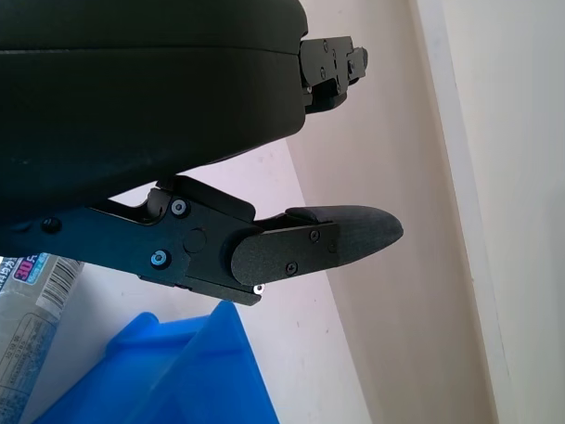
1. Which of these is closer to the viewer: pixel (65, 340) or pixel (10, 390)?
pixel (10, 390)
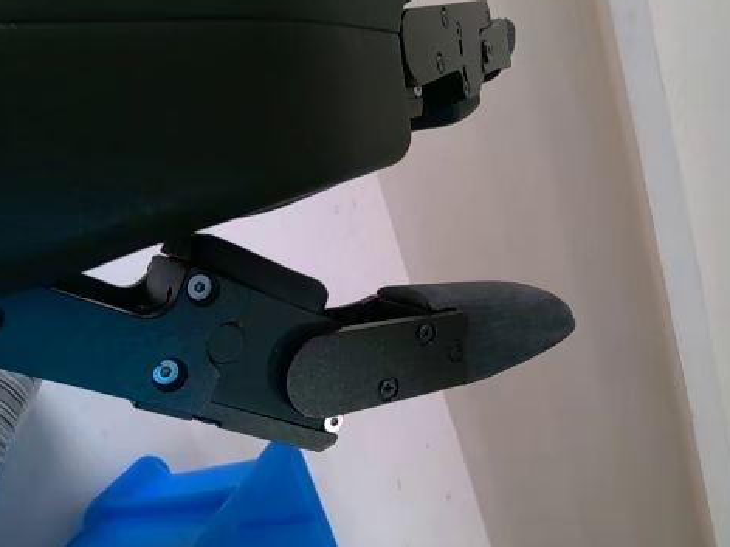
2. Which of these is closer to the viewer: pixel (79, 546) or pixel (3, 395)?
pixel (3, 395)
